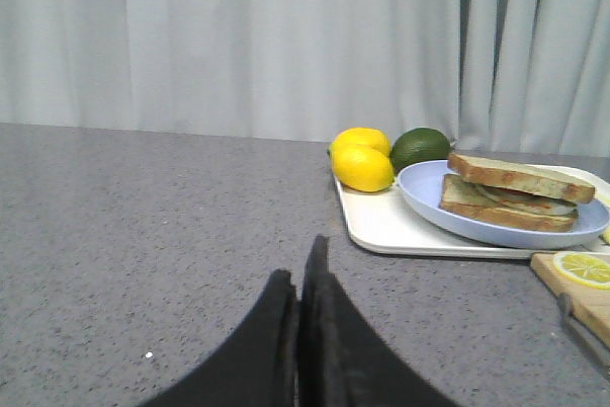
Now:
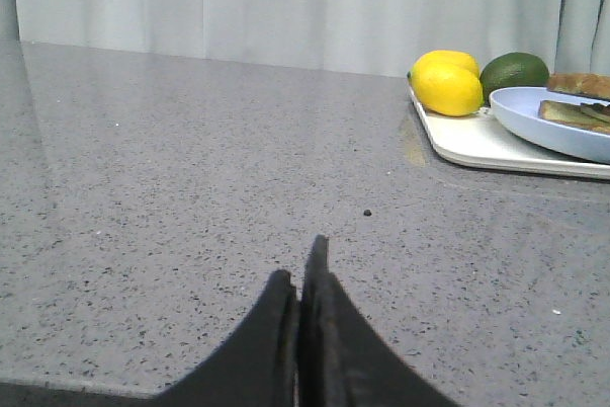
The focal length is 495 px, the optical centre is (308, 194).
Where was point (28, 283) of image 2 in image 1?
out of view
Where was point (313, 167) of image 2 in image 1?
[241, 265]
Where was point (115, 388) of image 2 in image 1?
out of view
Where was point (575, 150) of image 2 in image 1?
[468, 234]
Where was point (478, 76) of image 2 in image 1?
[390, 152]
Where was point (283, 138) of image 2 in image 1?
[214, 230]
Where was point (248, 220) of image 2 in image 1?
[181, 337]
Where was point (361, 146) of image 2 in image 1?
[286, 234]
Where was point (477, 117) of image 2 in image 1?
[390, 191]
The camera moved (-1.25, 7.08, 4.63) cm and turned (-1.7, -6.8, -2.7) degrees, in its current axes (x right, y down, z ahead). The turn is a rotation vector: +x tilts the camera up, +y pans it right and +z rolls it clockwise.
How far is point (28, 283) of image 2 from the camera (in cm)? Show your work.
Same point in image 1: out of view, so can't triangulate
Depth ≈ 24.3 cm
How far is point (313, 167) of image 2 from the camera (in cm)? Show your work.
Same point in image 1: (241, 265)
Lens distortion: small
Corrected for the turn = (241, 265) rotated by (1.7, 6.8, 2.7) degrees = (297, 248)
Shift in y = 248 - 167 = 81 px
Pixels from centre = 248 - 194 = 54 px
Depth = (focal length * move down - pixels from centre * move ahead) / shift = (495 * 7.08 - 54 * 4.63) / 81 = (3504.6 - 250.02) / 81 = 3254.58 / 81 = 40.2 cm
